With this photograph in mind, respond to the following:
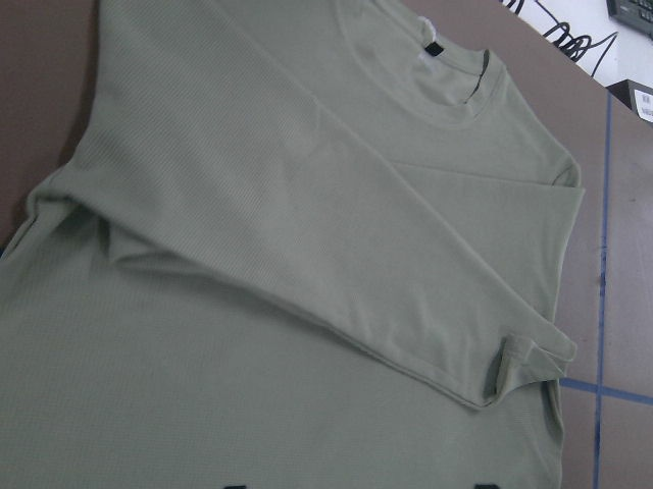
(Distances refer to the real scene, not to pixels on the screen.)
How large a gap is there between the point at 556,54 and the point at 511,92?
0.13 metres

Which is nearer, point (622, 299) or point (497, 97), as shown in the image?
point (497, 97)

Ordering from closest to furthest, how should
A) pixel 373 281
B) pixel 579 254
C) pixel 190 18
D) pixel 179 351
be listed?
pixel 179 351
pixel 190 18
pixel 373 281
pixel 579 254

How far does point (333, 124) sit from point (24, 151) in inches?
8.41

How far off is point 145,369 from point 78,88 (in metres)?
0.17

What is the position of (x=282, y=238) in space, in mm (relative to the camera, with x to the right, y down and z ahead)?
(-32, -6, 338)

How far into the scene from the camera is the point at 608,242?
0.61 meters

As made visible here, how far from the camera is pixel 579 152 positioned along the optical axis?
0.59 m

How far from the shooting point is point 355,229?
37.9cm

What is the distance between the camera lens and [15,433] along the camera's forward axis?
9.57 inches

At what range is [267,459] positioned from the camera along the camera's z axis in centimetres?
31.7

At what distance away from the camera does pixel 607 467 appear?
0.55m

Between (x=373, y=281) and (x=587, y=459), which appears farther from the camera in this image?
(x=587, y=459)

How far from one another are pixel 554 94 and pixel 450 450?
43.3 cm

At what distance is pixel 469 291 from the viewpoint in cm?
44.3

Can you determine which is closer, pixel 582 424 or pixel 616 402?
pixel 582 424

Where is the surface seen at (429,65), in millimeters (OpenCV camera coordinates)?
(97, -174, 454)

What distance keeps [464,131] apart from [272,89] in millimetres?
213

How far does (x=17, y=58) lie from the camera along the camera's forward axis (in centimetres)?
26.5

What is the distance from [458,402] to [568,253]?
24.9cm

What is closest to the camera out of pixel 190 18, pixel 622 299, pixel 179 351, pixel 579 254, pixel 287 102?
pixel 179 351

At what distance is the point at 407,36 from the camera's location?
0.44m

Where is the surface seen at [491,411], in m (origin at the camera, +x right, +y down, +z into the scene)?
(0.154, 0.154, 0.445)
